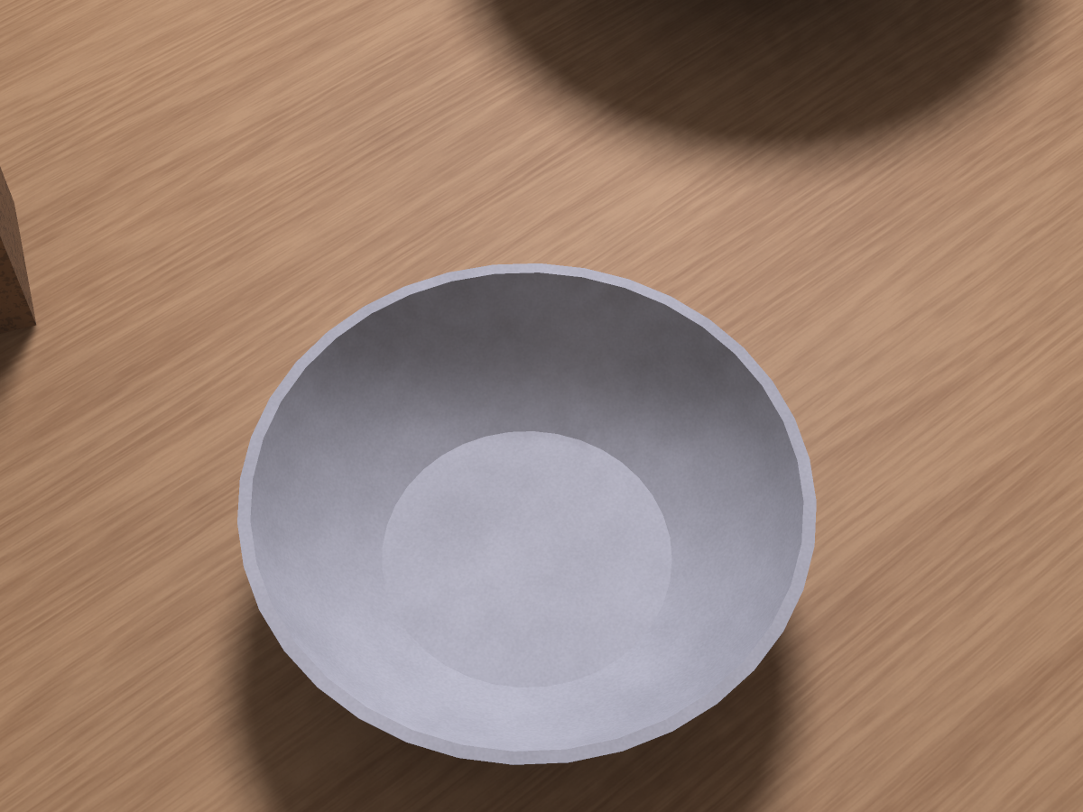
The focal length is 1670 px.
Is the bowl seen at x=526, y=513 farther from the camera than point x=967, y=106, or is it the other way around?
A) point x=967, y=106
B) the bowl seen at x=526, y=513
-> A) point x=967, y=106
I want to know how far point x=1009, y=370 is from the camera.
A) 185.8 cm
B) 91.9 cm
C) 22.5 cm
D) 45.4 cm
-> D) 45.4 cm
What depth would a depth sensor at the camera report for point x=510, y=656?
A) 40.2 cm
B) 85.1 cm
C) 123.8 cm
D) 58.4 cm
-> A) 40.2 cm
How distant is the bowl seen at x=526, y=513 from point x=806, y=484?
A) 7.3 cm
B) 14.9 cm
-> A) 7.3 cm
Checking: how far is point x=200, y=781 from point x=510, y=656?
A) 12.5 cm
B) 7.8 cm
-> B) 7.8 cm
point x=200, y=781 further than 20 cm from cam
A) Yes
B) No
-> A) Yes
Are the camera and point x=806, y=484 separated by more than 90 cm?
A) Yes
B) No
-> B) No
